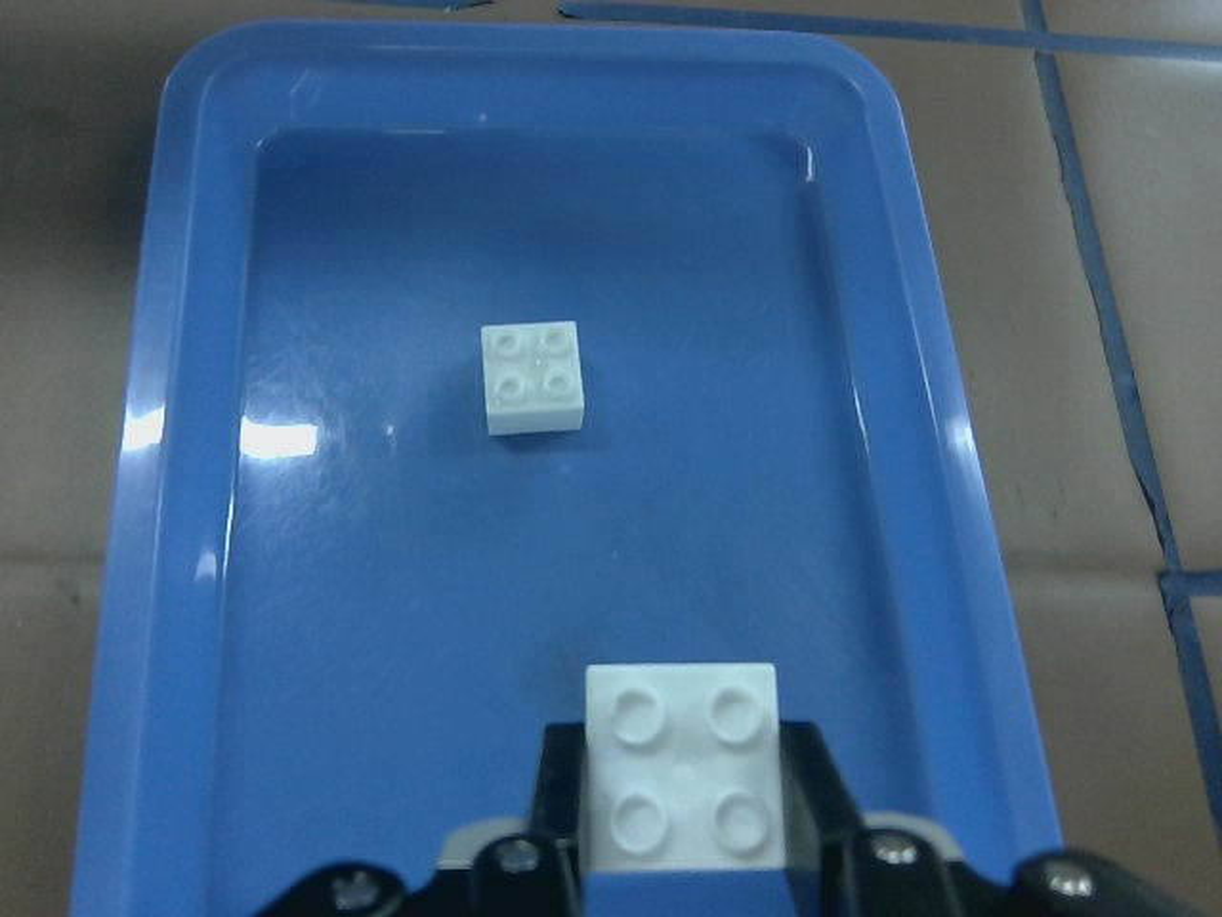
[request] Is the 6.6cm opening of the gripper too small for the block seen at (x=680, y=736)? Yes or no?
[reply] No.
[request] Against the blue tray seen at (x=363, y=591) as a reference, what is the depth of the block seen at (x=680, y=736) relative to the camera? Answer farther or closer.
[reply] closer
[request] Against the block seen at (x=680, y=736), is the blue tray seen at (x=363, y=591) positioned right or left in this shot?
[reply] left
